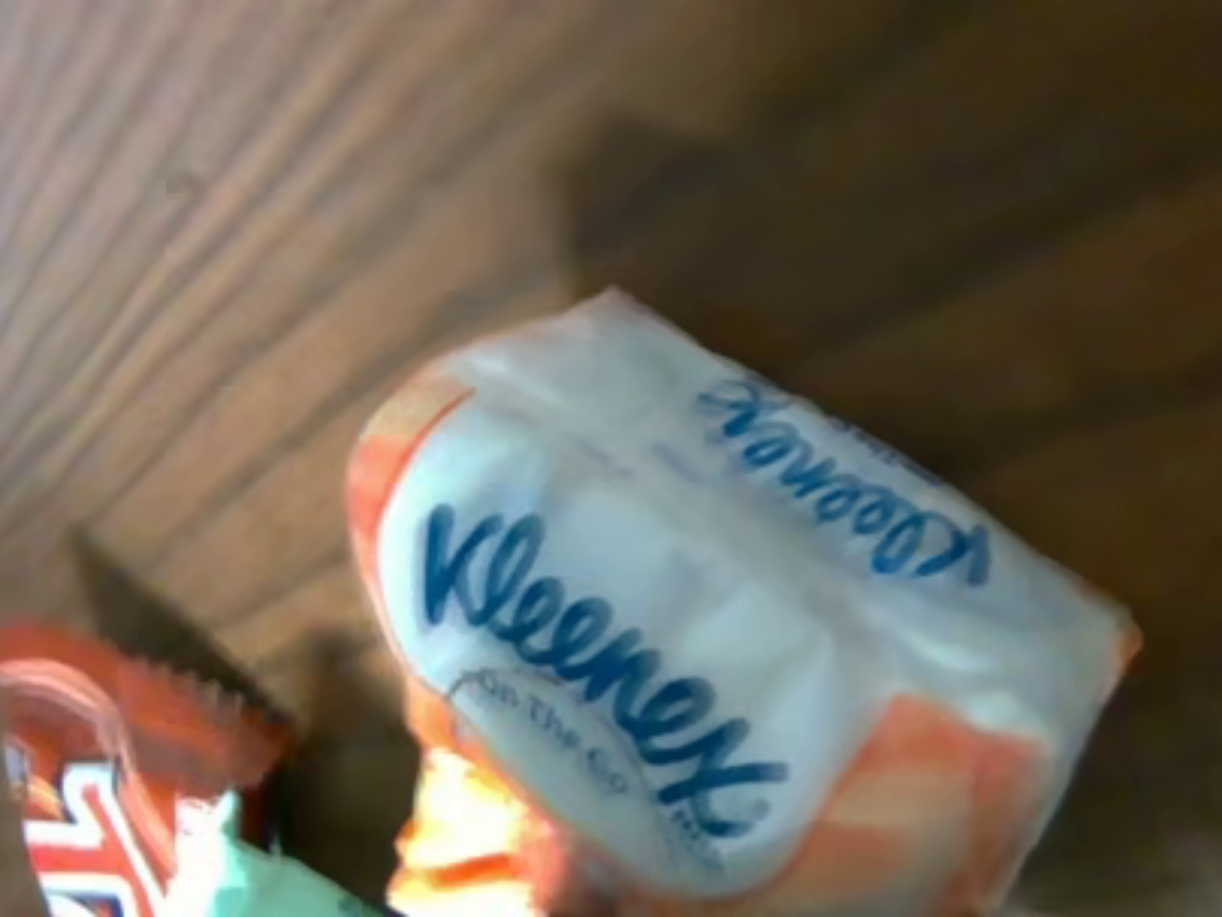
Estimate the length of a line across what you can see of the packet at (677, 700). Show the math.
True size ≈ 5.9 cm
Edges: (352, 475), (984, 913)
Size in the image = √((984 − 352)² + (913 − 475)²) = 769 px
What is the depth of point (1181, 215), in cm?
6.9
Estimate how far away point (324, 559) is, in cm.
13.3
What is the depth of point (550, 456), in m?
0.074
